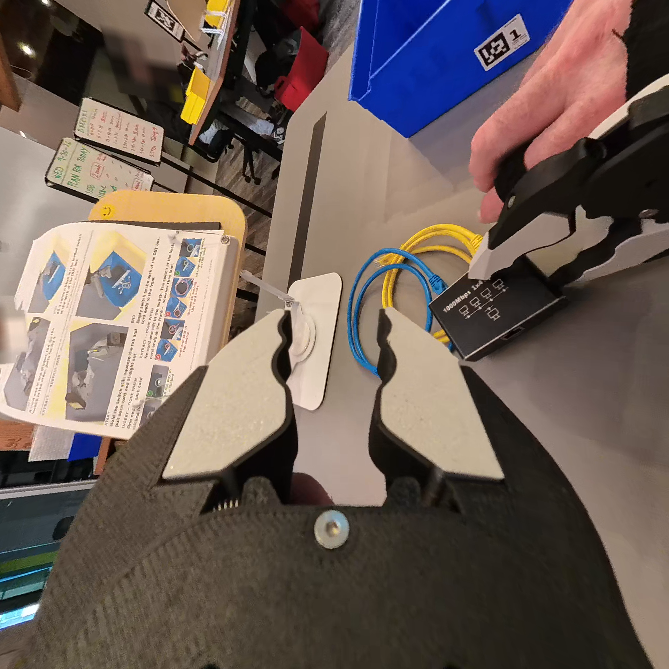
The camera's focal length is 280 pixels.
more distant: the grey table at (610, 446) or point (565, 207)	The grey table at (610, 446)
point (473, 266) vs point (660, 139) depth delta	120 millimetres
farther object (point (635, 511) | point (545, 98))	Point (635, 511)
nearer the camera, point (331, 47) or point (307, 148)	Point (307, 148)
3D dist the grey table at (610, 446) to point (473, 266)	153 millimetres
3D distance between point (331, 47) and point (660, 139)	3123 millimetres
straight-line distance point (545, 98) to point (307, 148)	616 millimetres
